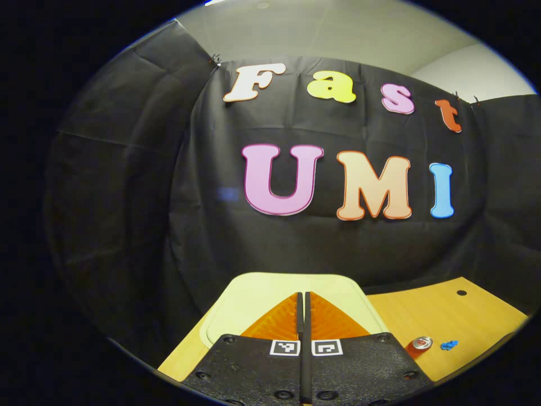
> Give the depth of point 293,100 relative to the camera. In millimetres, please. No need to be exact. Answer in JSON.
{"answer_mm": 635}
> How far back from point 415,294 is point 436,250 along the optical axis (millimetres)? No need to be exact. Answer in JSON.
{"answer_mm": 107}
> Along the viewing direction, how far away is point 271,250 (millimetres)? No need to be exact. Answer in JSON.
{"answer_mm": 667}
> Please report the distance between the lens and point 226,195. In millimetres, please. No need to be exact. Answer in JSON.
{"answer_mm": 674}
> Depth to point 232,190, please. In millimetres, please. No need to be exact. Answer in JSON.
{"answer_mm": 667}
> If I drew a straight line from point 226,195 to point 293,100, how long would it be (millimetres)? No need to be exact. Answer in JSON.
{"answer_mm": 523}
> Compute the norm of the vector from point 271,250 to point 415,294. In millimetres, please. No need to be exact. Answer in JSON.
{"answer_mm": 615}
